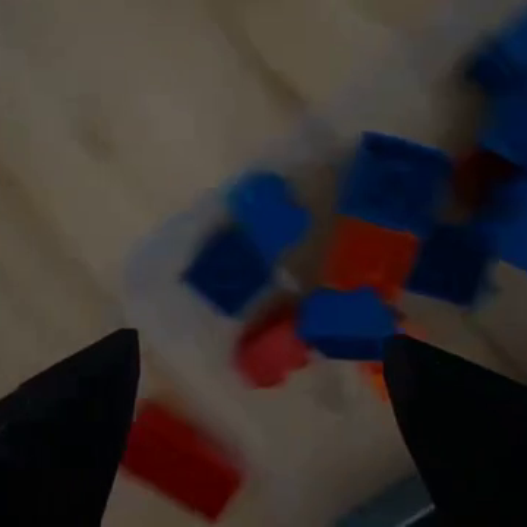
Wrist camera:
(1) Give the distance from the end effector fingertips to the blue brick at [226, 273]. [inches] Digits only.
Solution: 4.1
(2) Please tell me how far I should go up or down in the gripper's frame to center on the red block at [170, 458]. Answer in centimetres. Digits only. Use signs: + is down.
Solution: +12.4
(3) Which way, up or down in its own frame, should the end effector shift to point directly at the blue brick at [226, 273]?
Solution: down
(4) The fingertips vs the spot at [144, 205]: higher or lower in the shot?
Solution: lower
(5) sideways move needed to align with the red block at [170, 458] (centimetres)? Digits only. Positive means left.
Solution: +3.7
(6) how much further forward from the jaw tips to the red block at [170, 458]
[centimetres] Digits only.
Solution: 10.0
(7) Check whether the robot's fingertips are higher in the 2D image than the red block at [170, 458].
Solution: yes
